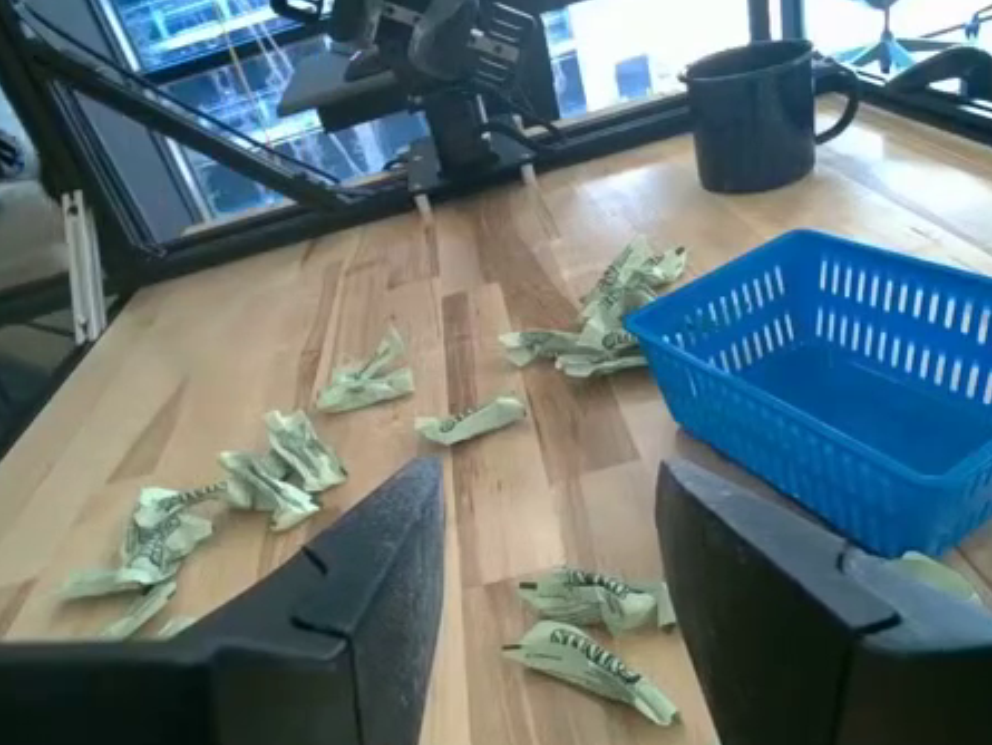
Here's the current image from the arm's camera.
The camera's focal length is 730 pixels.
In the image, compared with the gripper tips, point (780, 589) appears lower.
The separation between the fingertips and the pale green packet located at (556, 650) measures 16.5 centimetres.
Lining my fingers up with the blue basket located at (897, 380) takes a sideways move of 17.2 centimetres to the right.
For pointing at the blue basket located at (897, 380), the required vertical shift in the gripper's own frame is down.
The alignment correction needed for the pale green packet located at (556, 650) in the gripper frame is 1.2 centimetres to the right and 12.7 centimetres down.
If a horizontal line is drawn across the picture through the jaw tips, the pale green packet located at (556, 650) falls below it.
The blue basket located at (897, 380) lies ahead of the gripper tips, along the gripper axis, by 20.6 centimetres.
